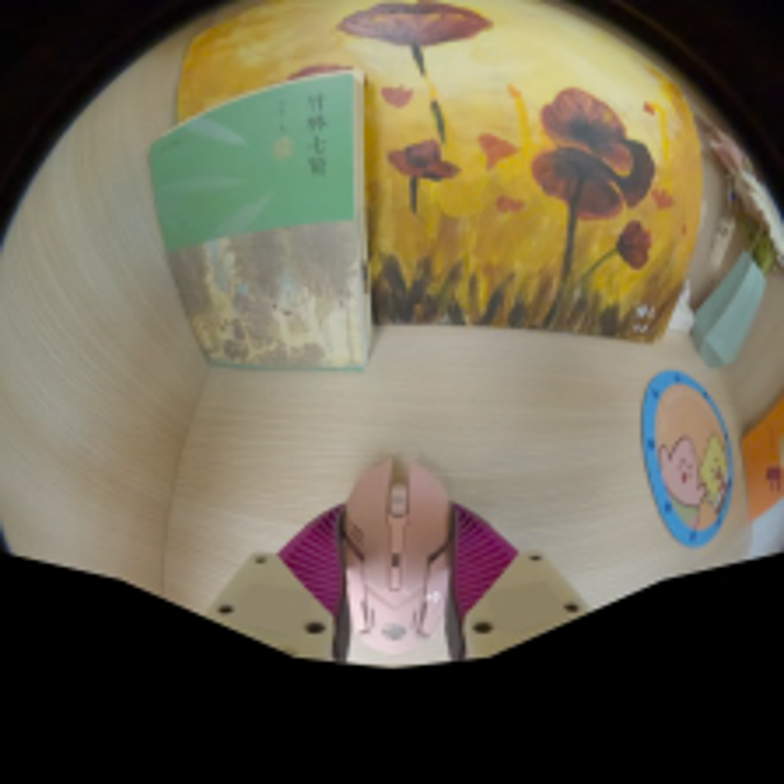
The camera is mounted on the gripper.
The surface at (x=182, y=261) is 11.6 cm above the table.
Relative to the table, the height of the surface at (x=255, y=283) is 8.7 cm.
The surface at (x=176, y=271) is 10.9 cm above the table.
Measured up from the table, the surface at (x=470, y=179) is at 14.0 cm.
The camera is 21.6 cm above the table.
